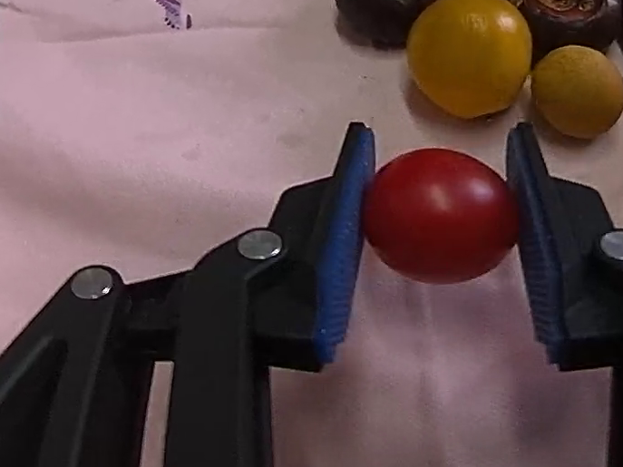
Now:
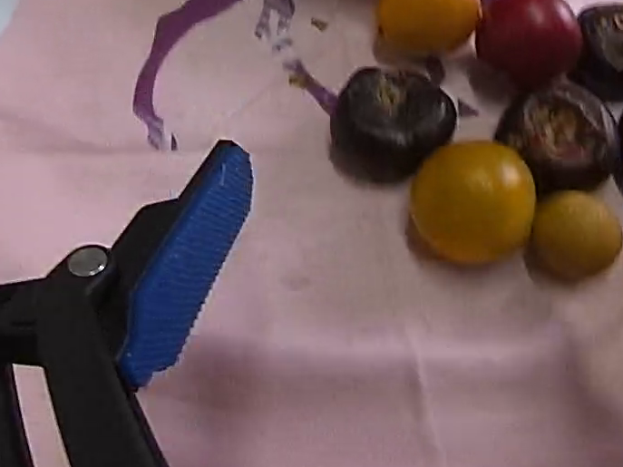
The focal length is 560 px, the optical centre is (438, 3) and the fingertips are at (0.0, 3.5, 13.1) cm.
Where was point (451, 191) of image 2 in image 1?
[440, 30]
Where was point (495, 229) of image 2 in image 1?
[487, 71]
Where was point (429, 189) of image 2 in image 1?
[420, 33]
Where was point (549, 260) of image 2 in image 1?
[552, 115]
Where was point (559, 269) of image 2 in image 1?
[562, 126]
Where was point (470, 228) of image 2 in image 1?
[461, 70]
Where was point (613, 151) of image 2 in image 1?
[615, 13]
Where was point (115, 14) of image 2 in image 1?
out of view
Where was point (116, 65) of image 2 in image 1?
out of view
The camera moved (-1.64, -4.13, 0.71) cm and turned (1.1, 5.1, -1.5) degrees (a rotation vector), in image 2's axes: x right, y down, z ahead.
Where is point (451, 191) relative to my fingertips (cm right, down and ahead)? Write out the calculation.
Same point in image 1: (440, 30)
Lens distortion: small
Without the rotation = (440, 30) rotated by (-1.1, -5.1, 1.5) degrees = (389, 40)
Disparity in y = 40 - 191 = -151 px
Pixels from centre = 40 - 3 = 37 px
Depth = (focal length * move down - pixels from centre * move ahead) / disparity = (560 * (-4.13) - 37 * 0.71) / (-151) = (-2312.8 - 26.27) / (-151) = -2339.07 / (-151) = 15.5 cm
Right of the camera ~ 0.4 cm
Down from the camera ~ 5.4 cm
Offset = (right, down, depth) - fingertips = (0.4, 5.4, 15.5) - (0.0, 3.5, 13.1) = (0.4, 1.9, 2.4) cm
Between the fingers? no
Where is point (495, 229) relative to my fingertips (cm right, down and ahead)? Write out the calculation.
Same point in image 1: (487, 71)
Lens distortion: too large to triangulate
Estimated depth ~ 14.5 cm
Right of the camera ~ 1.6 cm
Down from the camera ~ 6.3 cm
Offset = (right, down, depth) - fingertips = (1.6, 6.3, 14.5) - (0.0, 3.5, 13.1) = (1.6, 2.8, 1.4) cm
Between the fingers? no
